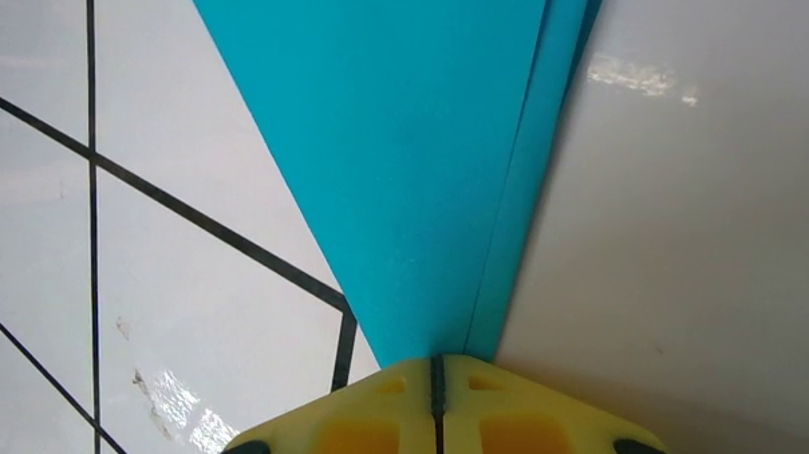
In the wrist camera view, aligning the jaws with the cyan-blue paper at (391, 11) takes a move of 0.8 centimetres to the left and 6.1 centimetres up.
Measured along the approach axis, the fingertips are short of the cyan-blue paper by 1.9 centimetres.
